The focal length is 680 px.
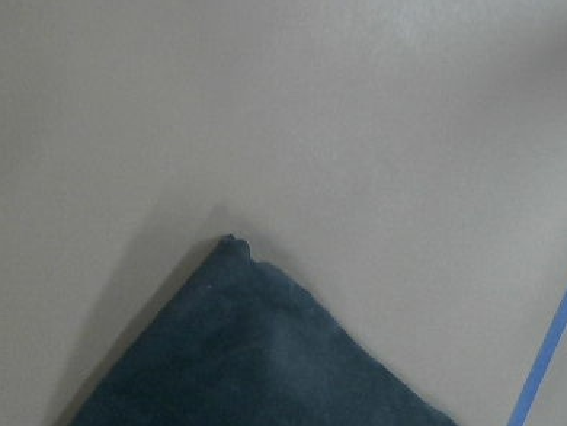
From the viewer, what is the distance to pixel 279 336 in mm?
272

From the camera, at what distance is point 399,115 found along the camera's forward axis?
0.984 ft

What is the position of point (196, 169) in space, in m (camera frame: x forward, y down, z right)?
(0.264, -0.017, -0.033)

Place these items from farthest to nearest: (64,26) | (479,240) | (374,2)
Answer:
(479,240), (374,2), (64,26)

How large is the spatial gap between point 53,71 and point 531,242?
9.35 inches

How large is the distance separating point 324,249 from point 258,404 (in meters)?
0.068

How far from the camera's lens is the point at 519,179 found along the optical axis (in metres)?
0.333

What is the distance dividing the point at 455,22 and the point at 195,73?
5.17 inches

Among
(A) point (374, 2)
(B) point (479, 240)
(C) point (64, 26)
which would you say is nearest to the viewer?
(C) point (64, 26)

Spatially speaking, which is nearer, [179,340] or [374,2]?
[179,340]

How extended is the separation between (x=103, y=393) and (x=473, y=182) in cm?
18.7

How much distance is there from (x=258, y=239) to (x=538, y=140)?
16.1cm

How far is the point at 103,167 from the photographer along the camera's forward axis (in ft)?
0.823

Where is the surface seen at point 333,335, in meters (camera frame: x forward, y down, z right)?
(0.283, 0.051, 0.021)

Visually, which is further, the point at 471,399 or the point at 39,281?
the point at 471,399

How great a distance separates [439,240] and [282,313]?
0.288 ft

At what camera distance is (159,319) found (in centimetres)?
25.6

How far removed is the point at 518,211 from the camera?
33.4cm

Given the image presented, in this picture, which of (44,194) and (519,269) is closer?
(44,194)

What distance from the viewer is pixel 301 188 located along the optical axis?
11.07 inches

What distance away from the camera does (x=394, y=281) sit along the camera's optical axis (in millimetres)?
302

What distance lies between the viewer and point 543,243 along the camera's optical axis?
0.342m

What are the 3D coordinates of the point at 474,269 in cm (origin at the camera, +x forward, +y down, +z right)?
(32.2, 2.7, 9.2)
